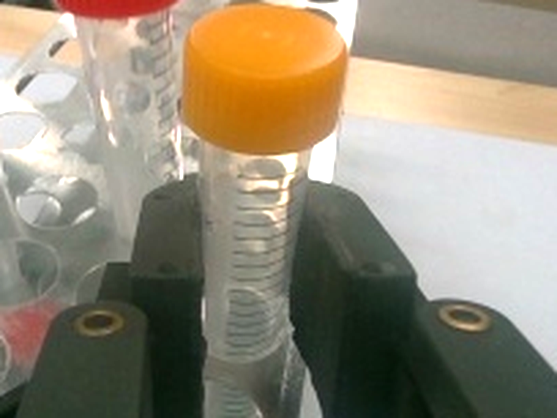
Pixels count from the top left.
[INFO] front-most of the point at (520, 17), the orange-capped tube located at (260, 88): The orange-capped tube located at (260, 88).
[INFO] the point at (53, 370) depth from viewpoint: 0.06 m.
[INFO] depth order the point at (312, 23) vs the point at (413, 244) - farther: The point at (413, 244).
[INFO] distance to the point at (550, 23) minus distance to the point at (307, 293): 2.11 m.
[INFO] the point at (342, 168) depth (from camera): 0.28 m.
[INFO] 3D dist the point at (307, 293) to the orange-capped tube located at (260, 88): 0.04 m.
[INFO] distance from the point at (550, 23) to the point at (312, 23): 2.40 m.
